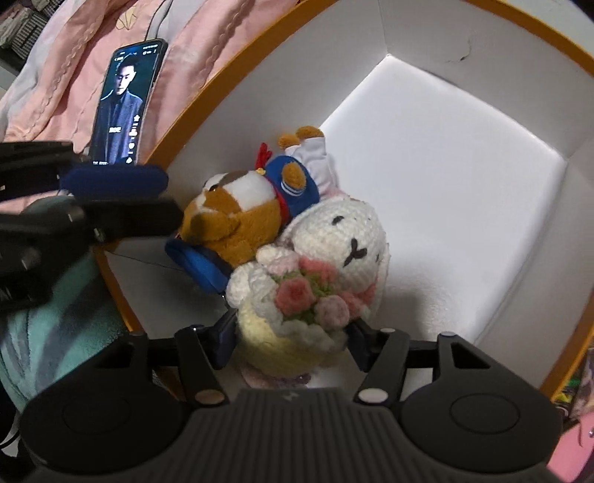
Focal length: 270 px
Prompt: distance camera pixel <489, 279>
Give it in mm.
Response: About 171 millimetres.

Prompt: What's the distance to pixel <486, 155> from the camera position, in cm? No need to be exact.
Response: Somewhere near 19 centimetres.

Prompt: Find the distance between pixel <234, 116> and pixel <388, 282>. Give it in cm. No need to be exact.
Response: Close to 16 centimetres.

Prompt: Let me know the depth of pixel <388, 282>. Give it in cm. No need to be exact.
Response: Depth: 20 centimetres.

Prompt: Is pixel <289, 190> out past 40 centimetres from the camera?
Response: no

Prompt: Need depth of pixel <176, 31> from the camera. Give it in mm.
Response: I'd estimate 187 millimetres.

